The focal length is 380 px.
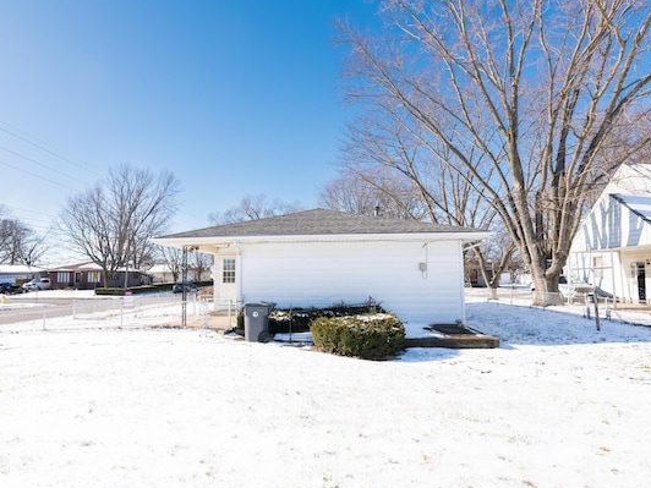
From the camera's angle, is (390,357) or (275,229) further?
(275,229)

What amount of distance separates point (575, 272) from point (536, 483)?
998 inches

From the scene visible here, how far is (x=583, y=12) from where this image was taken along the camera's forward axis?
14.8m

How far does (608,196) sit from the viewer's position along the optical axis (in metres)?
20.8

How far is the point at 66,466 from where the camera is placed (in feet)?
10.4

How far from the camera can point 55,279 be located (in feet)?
149

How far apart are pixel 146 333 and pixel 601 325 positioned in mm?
13539

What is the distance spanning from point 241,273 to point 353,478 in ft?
29.0

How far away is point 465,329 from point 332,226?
4777 millimetres

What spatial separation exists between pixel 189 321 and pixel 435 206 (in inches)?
731

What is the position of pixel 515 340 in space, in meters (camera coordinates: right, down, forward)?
(4.98, 2.55, 10.25)

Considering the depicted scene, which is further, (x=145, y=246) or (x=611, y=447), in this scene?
(x=145, y=246)

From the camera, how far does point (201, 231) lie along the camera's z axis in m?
12.2

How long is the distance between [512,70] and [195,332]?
15917 mm

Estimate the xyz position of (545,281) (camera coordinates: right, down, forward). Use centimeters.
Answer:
(954, 166, 1712)

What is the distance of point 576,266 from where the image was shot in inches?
975

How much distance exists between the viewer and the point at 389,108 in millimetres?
20050

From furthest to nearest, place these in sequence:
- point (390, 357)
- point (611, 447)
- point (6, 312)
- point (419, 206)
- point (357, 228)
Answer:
point (419, 206)
point (6, 312)
point (357, 228)
point (390, 357)
point (611, 447)

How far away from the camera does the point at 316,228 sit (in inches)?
460

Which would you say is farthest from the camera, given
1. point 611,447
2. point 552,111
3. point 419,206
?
point 419,206

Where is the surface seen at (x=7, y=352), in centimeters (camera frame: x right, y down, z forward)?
(-687, 235, 776)

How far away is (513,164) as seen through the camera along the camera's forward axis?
16518 mm

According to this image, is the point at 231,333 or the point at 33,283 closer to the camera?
the point at 231,333
